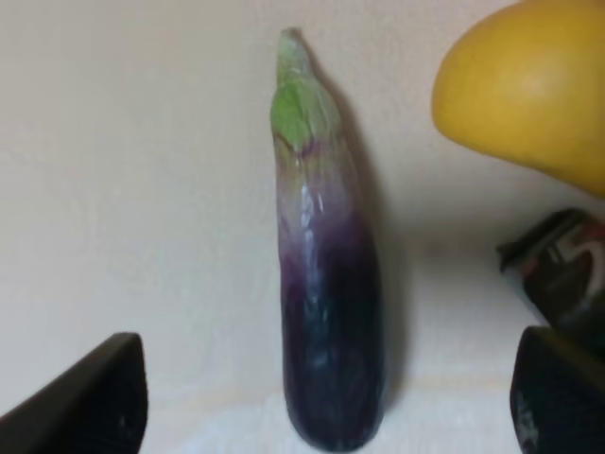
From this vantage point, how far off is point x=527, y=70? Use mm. 149 millimetres
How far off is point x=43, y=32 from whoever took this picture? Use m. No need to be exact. 0.19 metres
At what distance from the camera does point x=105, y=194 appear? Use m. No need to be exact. 0.20 metres
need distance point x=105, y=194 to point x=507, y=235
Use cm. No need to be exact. 14 centimetres
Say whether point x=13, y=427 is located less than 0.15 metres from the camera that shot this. yes
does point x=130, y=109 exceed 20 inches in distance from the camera no
